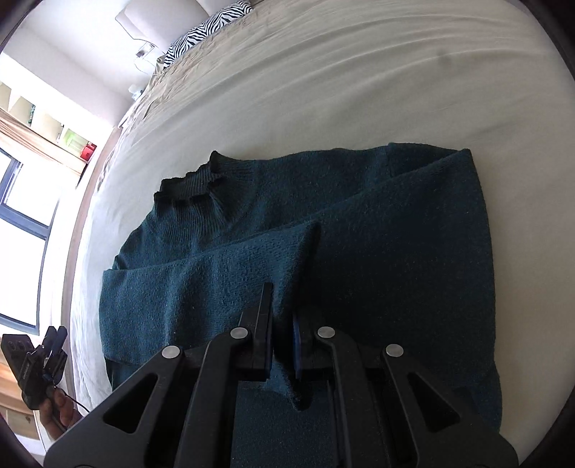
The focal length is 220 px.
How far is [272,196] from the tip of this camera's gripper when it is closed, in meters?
0.085

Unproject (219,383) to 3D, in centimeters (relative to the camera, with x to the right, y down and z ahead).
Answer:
(-1.7, 4.3, 5.1)

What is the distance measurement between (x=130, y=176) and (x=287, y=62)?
1.382 ft

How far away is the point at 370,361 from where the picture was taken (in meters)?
0.063

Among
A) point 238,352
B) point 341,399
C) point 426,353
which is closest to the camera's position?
point 341,399

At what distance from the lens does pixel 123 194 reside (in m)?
0.419

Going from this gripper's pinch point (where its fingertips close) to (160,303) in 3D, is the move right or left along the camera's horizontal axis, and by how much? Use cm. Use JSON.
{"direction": "left", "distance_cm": 12.3}

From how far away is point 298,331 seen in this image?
8.1 cm

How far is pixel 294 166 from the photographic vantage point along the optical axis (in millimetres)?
180

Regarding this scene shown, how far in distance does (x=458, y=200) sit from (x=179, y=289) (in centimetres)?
22.8

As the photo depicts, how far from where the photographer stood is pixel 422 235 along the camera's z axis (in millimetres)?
117

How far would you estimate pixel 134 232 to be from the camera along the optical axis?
0.276m

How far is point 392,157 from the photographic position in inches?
5.58

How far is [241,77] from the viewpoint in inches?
13.08

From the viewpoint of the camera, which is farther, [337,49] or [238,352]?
[337,49]

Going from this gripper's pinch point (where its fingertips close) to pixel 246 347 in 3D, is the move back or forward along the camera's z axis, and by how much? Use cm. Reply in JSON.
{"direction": "back", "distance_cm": 5.6}

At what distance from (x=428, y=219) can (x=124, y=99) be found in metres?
2.448

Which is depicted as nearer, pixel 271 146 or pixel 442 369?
pixel 442 369

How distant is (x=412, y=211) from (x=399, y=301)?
57 millimetres

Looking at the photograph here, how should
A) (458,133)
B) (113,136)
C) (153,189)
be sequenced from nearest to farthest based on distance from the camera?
(458,133)
(153,189)
(113,136)

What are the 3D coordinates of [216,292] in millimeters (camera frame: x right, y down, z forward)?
(-49, 46, 158)

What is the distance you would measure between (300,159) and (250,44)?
1.584 ft

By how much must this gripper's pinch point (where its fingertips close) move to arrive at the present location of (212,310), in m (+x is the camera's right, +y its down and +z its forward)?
(-0.053, 0.023, 0.027)

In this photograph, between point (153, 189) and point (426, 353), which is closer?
point (426, 353)

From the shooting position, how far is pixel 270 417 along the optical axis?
12.6cm

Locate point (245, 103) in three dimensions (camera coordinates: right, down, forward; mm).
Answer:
(-52, -187, 284)

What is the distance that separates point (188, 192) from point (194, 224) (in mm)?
48
